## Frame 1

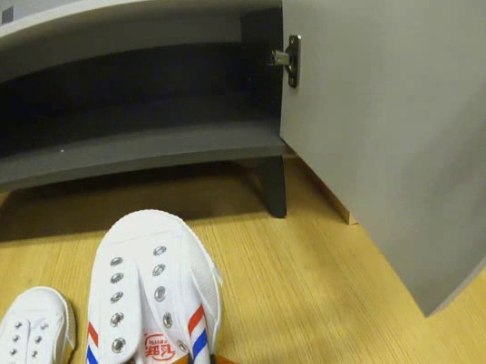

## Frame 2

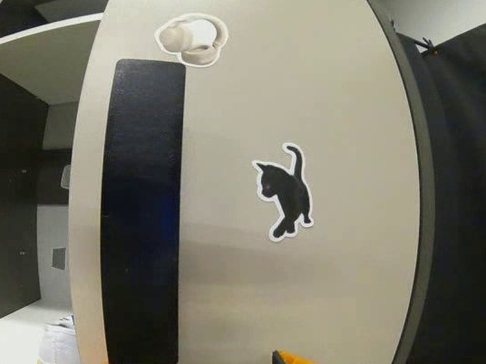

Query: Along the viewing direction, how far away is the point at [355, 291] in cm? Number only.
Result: 17.8
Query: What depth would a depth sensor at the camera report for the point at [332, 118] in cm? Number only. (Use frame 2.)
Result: 18.9
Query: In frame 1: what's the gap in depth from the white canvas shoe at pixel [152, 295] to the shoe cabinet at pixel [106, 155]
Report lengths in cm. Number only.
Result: 16.5
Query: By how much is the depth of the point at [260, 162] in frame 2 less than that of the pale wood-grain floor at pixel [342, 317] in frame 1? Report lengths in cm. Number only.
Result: 9.1
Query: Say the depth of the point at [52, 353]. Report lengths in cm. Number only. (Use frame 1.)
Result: 16.8
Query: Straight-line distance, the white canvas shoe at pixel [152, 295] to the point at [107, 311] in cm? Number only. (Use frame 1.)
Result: 3.0
